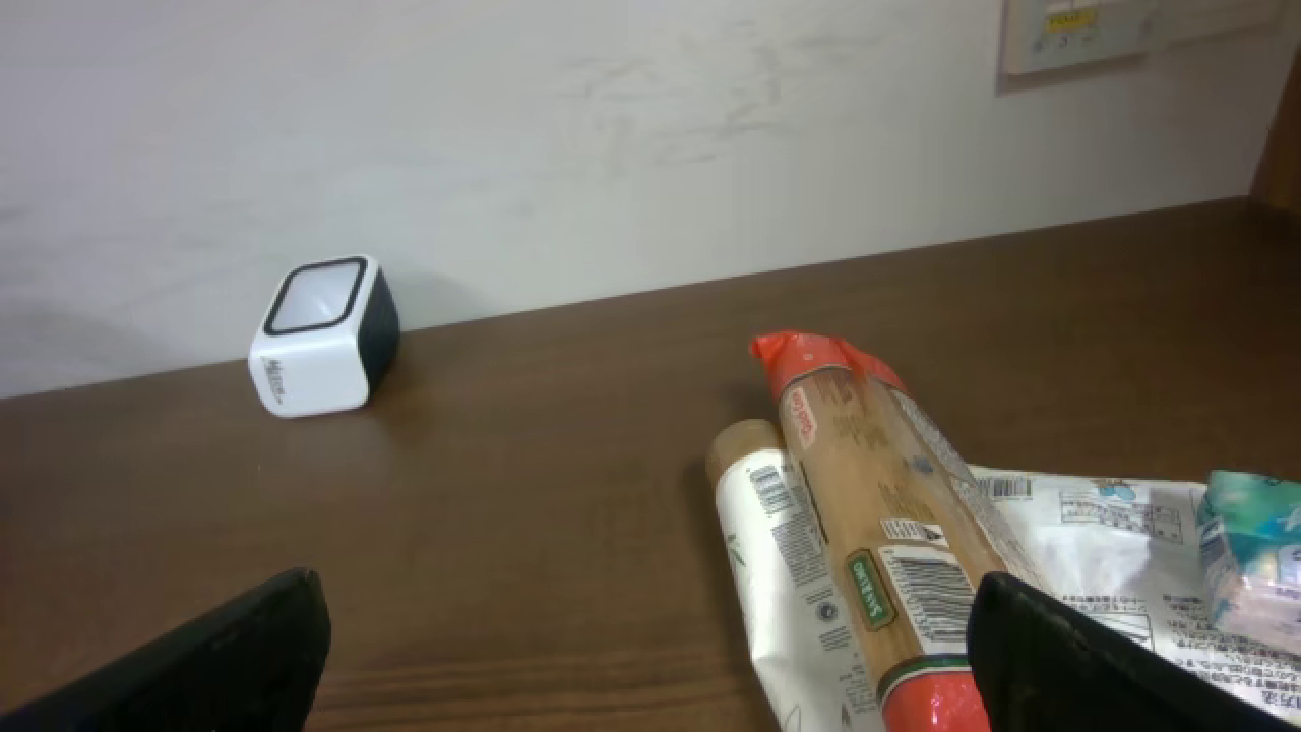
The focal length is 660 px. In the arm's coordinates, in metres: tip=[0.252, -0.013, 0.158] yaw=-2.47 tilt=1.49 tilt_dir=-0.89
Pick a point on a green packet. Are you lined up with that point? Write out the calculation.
Green packet: at (1249, 515)
Going straight down, the gripper lands: below the picture
Error right in the picture: about 0.195 m
Error up in the picture: about 0.110 m
Picture right, in the arm's axes = (cos(yaw), sin(yaw)) = (cos(-2.47), sin(-2.47)) = (-0.783, -0.622)
Picture up, in the arm's axes = (-sin(yaw), cos(yaw)) = (0.622, -0.783)
Move = error right * picture right + error up * picture up = 0.195 * (-0.783, -0.622) + 0.110 * (0.622, -0.783) = (-0.084, -0.207) m
New position = tip + move = (0.252, -0.013) + (-0.084, -0.207) = (0.168, -0.220) m
Distance to move = sqrt((-0.084)^2 + (-0.207)^2) = 0.223 m
Lined up (within 0.02 m)? 0.223 >= 0.02, so no
